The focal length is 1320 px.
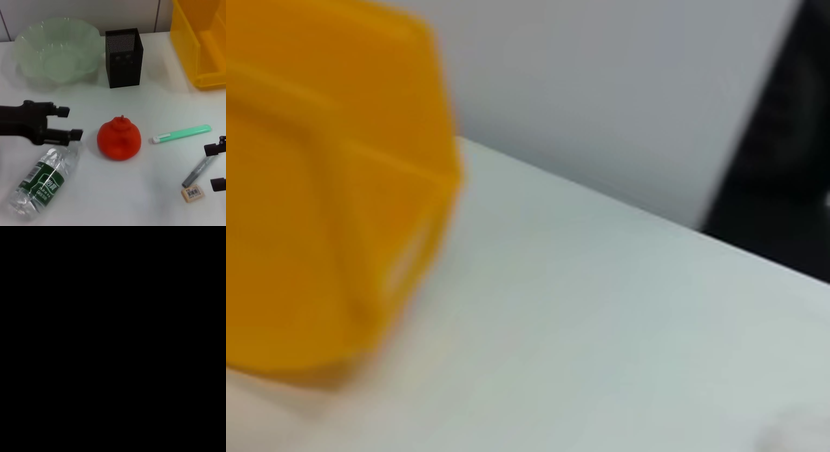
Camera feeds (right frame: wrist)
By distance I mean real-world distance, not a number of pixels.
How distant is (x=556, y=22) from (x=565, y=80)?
36 mm

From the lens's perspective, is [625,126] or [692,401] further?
[625,126]

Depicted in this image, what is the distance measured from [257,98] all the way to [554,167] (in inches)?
16.76

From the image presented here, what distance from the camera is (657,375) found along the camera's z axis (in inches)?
23.93

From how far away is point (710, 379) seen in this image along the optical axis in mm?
621

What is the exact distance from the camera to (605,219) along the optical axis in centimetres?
76.9

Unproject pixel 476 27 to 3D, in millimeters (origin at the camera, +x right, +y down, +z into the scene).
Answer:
(-32, -122, 820)

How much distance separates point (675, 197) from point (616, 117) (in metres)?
0.063

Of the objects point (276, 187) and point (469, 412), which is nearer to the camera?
point (276, 187)

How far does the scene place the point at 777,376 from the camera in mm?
648

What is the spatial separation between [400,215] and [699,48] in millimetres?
311

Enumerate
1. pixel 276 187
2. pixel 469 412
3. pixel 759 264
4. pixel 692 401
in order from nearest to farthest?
pixel 276 187
pixel 469 412
pixel 692 401
pixel 759 264

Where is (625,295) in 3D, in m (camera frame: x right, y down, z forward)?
(0.049, 0.035, 0.678)

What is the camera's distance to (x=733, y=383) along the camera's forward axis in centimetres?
62.7

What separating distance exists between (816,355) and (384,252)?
288 millimetres

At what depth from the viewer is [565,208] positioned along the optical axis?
76.1 centimetres

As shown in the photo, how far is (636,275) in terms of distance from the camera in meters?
0.706

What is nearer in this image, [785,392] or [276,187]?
[276,187]

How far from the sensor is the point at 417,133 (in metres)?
0.565

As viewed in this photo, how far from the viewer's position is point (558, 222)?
74.1 cm

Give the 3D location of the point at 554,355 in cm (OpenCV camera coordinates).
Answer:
(1.2, 5.8, 59.1)

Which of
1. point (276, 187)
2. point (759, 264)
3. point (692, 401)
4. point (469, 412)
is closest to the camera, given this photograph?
point (276, 187)

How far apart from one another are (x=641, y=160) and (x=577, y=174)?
4.0 cm
